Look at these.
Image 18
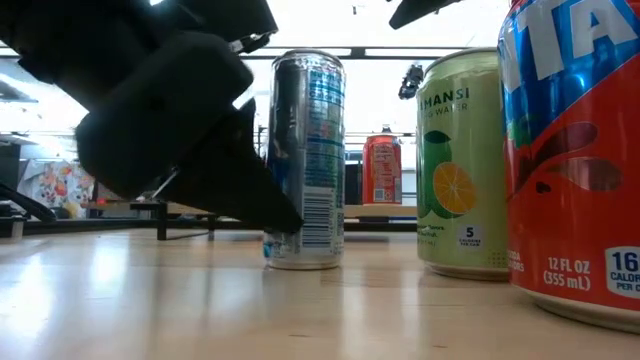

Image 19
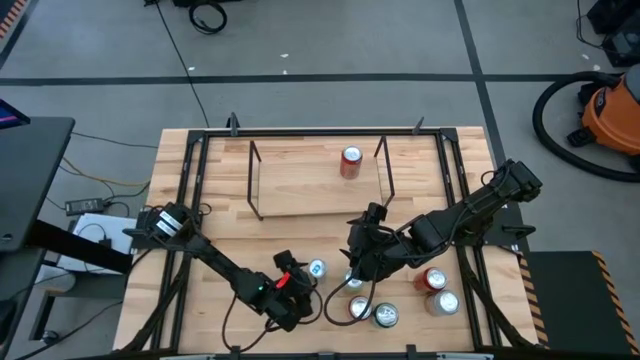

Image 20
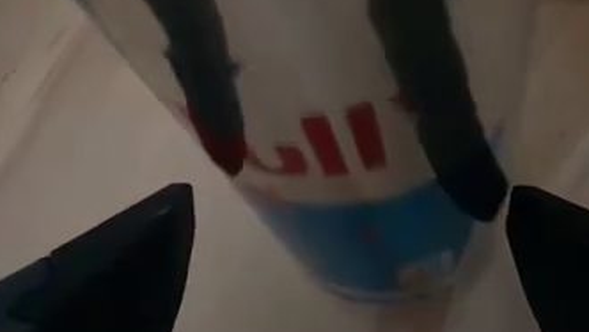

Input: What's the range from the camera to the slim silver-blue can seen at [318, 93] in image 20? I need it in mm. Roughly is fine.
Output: roughly 65 mm
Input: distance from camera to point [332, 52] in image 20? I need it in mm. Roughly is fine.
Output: roughly 59 mm
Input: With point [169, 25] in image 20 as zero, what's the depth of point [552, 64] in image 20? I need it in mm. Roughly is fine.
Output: roughly 87 mm
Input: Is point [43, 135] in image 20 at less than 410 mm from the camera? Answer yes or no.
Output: yes
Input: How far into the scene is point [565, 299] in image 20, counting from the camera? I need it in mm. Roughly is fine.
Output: roughly 89 mm
